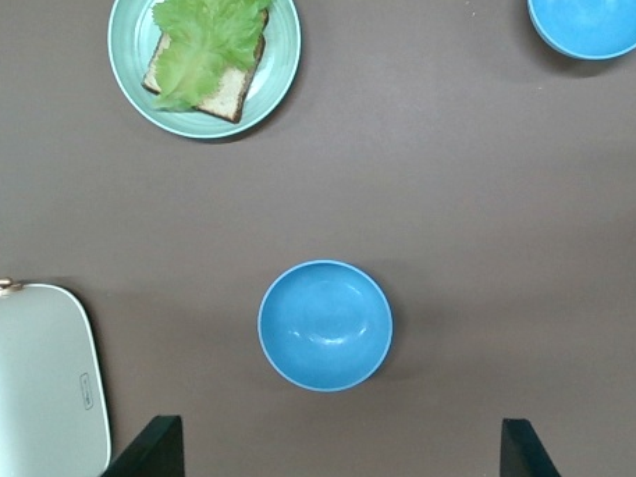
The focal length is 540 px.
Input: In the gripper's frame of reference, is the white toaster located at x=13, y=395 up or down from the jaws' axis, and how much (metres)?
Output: The gripper should go 0.11 metres down.
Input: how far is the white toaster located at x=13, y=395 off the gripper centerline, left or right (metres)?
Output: Something like 0.30 metres left.
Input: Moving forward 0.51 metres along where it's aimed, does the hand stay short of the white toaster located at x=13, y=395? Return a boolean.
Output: false
